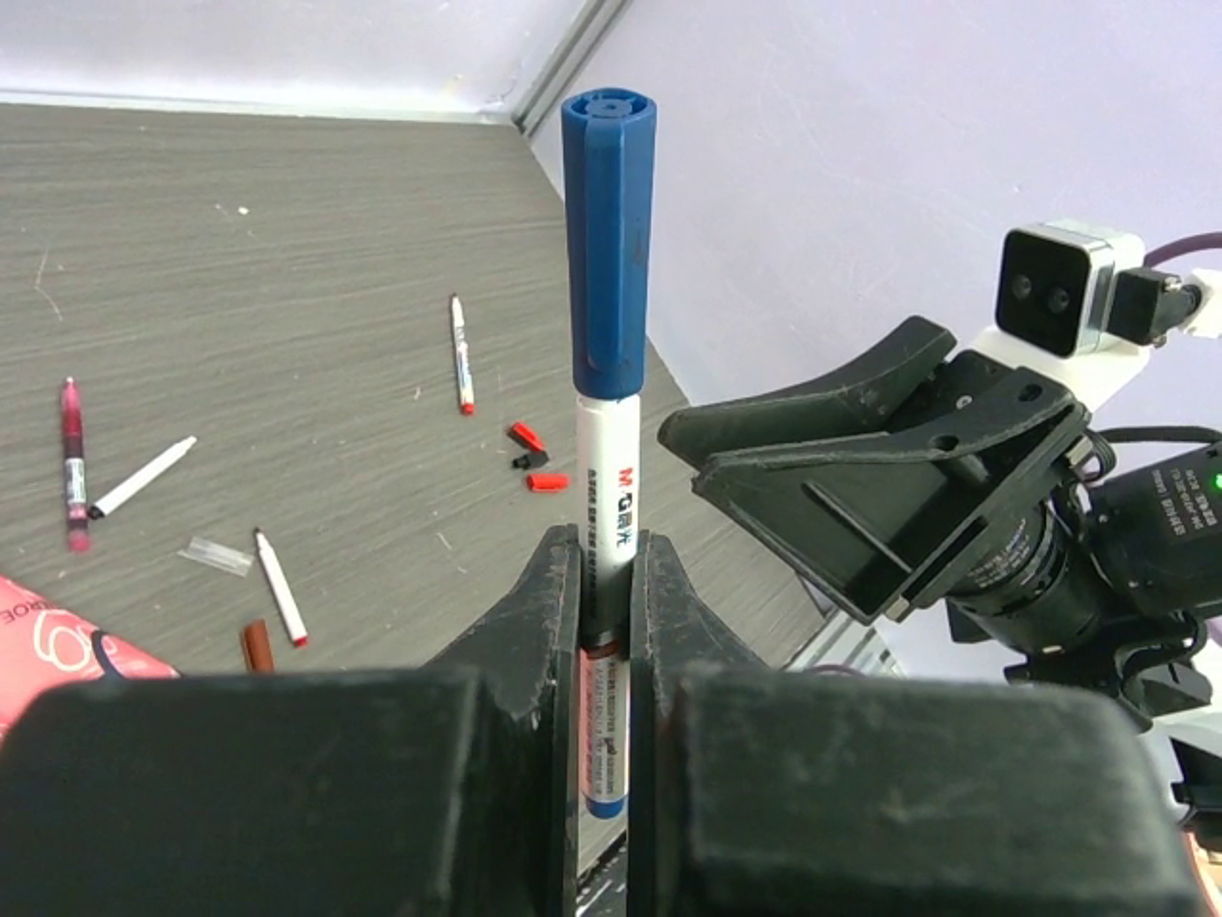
[request] In the camera image, the white pen at [172, 457] is absent from which side of the blue pen cap at [608, 125]: left or right?
[reply] right
[request] With a gradient filter shading the lower part of the frame, which of the blue pen cap at [608, 125] or the white pen at [172, 457] receives heavier shading?
[reply] the white pen
[request] Which of the blue pen cap at [608, 125] or the red-capped pen at [69, 402] does not have the other one to its right, from the camera's view?
[reply] the blue pen cap
[request] If a lamp at the camera lit two equally pale objects, which would get more light, the white pen at [172, 457] or the blue pen cap at [608, 125]?
[reply] the blue pen cap
[request] If this photo were placed immediately to the left of another photo, would the white pen at [172, 457] be closer to the join than to this photo's outer edge?
[reply] no
